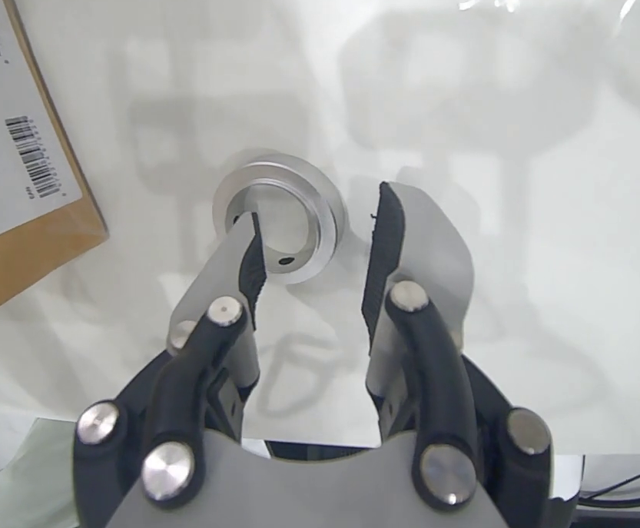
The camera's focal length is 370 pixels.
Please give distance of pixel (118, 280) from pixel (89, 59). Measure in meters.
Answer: 0.112 meters
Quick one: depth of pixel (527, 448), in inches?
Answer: 2.8 inches
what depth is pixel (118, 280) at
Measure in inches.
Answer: 7.8 inches
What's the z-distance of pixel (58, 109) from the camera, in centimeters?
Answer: 15.3 centimeters
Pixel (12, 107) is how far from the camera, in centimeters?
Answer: 13.5 centimeters
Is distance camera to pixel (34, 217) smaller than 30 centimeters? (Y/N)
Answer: Y
